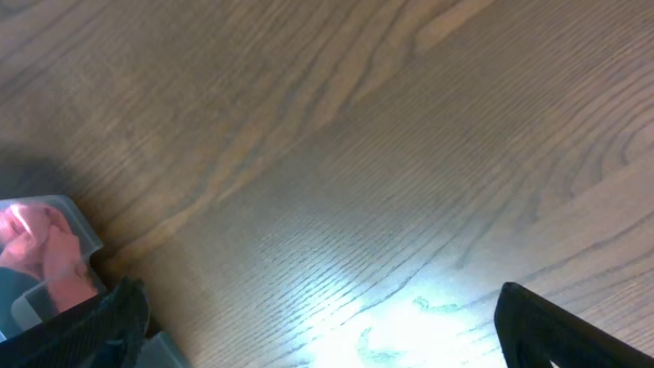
Estimate the distance from the camera to the point at (286, 122).
Answer:
313 mm
Estimate the distance from the camera to the point at (352, 160).
Answer:
315 mm
Estimate the distance from the camera to the point at (1, 75).
Answer:
319 mm
Estimate the distance from the camera to the point at (648, 207).
Answer:
309 mm
Estimate the distance from the camera to the point at (430, 30).
Answer:
295 mm
